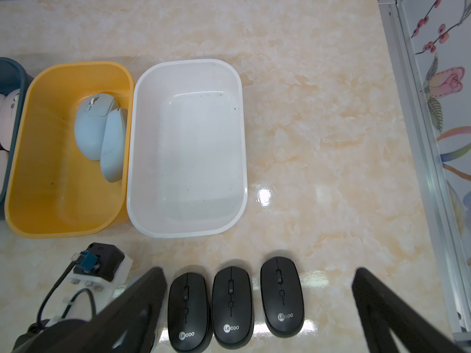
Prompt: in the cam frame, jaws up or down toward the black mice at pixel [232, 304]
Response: Move down in the image.

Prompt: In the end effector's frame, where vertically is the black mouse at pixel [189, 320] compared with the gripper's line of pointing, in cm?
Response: You need 20.1 centimeters down.

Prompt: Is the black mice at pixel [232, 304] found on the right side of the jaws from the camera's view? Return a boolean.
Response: false

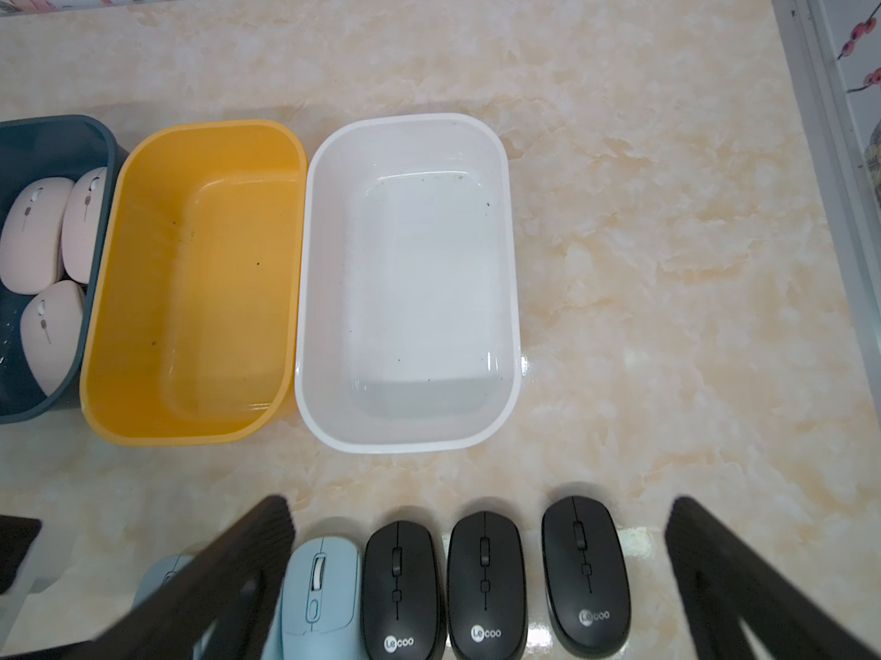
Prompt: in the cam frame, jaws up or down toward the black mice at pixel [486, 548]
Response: Move down in the image.

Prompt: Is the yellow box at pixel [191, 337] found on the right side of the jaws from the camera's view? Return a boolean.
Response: false

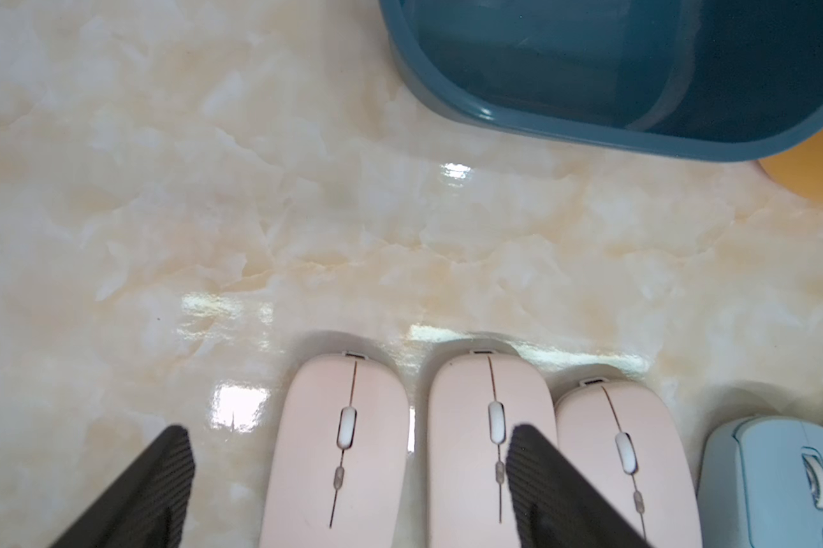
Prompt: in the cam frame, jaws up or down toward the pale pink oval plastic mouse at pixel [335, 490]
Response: Move down in the image.

